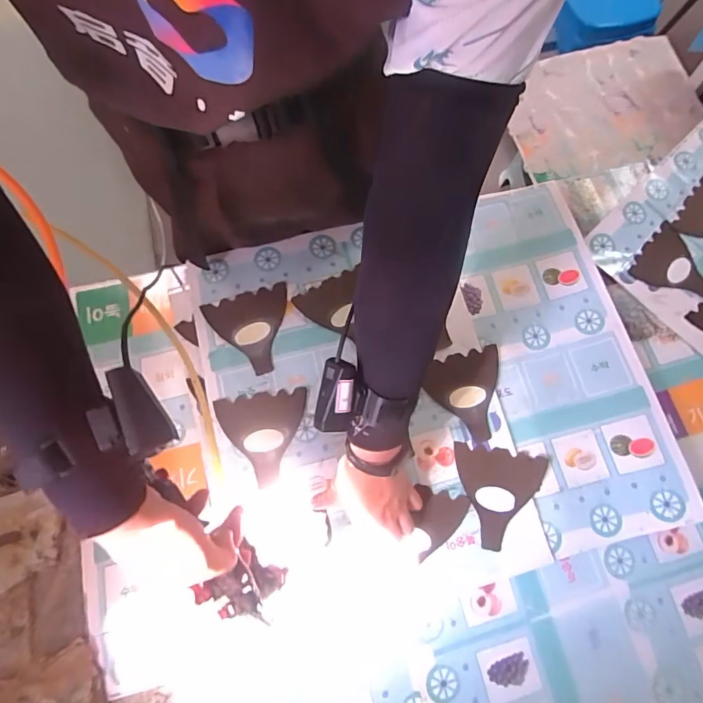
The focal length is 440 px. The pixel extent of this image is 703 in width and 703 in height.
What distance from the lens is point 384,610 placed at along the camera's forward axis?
547 mm

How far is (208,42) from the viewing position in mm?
252

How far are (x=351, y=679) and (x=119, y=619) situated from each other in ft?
0.93

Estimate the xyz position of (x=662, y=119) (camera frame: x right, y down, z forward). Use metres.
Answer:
(0.918, -0.682, 1.216)

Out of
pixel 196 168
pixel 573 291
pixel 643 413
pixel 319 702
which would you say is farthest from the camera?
pixel 573 291

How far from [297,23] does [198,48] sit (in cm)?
6.0

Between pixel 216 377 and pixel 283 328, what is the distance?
0.374 ft

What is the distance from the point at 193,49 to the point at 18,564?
616 mm

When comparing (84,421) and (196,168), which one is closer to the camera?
(84,421)

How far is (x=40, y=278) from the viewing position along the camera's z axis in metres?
0.35

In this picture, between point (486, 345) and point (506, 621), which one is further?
point (486, 345)

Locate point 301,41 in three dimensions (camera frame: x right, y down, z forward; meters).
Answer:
(-0.029, -0.186, 0.264)

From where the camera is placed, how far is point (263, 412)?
61.4 centimetres

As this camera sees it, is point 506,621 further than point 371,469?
Yes

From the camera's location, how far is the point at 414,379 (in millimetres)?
405

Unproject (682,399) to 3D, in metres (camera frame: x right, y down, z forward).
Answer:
(0.493, 0.072, 0.621)

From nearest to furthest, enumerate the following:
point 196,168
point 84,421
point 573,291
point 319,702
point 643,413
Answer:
point 84,421 → point 196,168 → point 319,702 → point 643,413 → point 573,291

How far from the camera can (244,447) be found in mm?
598

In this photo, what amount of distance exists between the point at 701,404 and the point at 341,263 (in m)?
0.58

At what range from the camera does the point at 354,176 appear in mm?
518

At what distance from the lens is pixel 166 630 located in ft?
1.79

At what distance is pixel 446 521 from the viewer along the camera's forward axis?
564 mm

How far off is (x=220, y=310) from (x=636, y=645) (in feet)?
2.28
